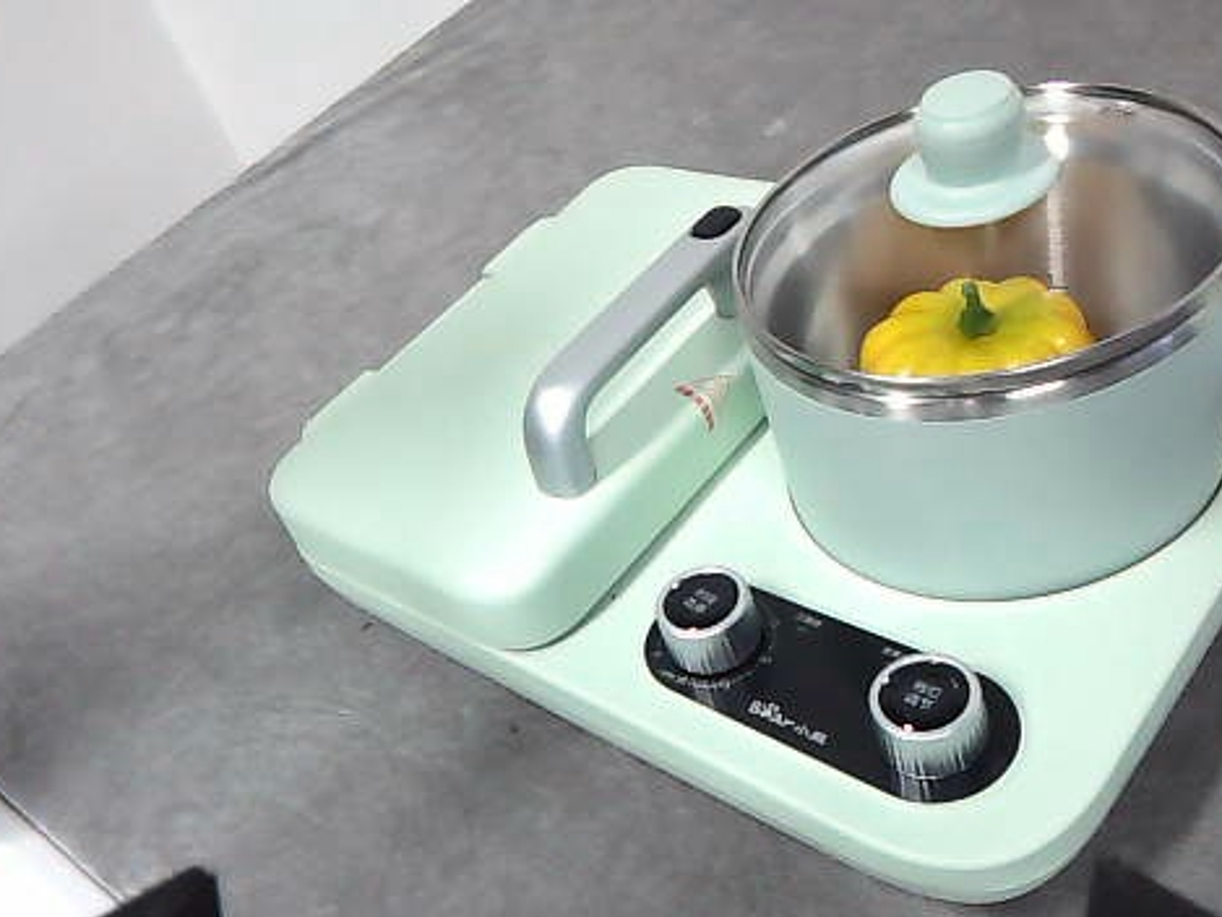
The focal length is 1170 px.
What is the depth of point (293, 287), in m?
0.78
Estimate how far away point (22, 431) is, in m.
0.76
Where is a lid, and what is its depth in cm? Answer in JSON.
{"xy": [1132, 220], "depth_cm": 38.2}
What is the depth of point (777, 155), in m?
0.72
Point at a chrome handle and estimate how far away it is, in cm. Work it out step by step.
Location: (696, 261)
Opposite edges: (533, 469), (742, 216)
Span in the image = sqrt((742 - 533)^2 + (469 - 216)^2) = 328 px
True span ≈ 12.7 cm
Distance from the camera = focal length * true span / span in the image = 1170 * 12.7 / 328 = 45.3 cm
